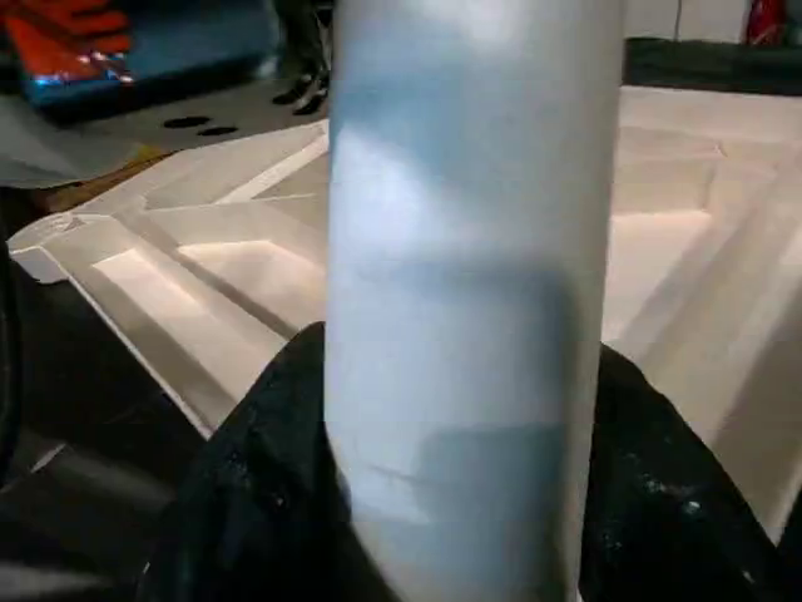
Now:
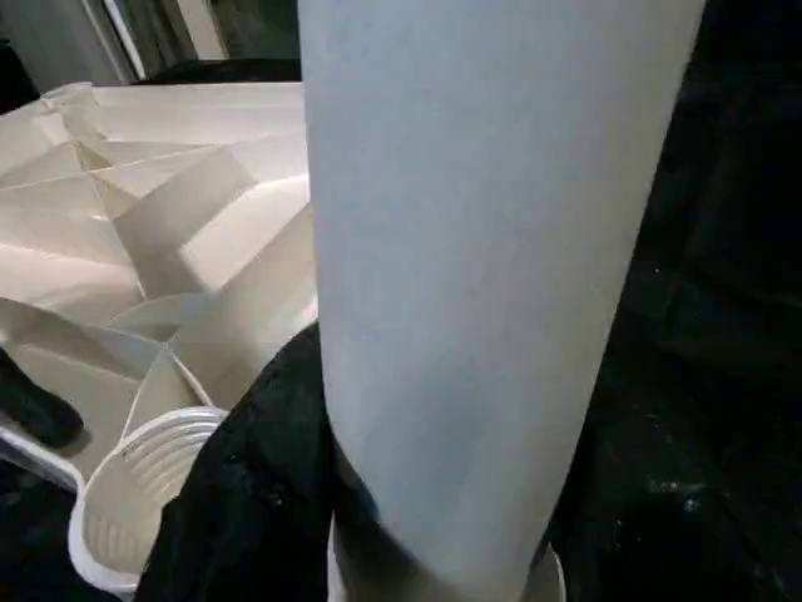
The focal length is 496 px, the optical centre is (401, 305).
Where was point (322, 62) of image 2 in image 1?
moved
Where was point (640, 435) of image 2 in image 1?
on the gripper
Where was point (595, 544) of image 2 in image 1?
on the gripper
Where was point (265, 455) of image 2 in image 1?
on the gripper
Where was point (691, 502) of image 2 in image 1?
on the gripper
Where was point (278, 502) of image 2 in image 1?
on the gripper
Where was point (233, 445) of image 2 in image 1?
on the gripper
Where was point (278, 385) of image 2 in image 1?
on the gripper
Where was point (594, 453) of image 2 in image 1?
on the gripper
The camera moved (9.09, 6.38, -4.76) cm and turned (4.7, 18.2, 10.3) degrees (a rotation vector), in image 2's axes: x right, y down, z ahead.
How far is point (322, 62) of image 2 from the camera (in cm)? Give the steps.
In image 1: it moved, so can't triangulate
Depth by eye ≈ 5.1 cm
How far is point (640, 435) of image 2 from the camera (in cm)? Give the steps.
In image 1: it moves with the camera, so can't triangulate
Depth by eye ≈ 6.5 cm
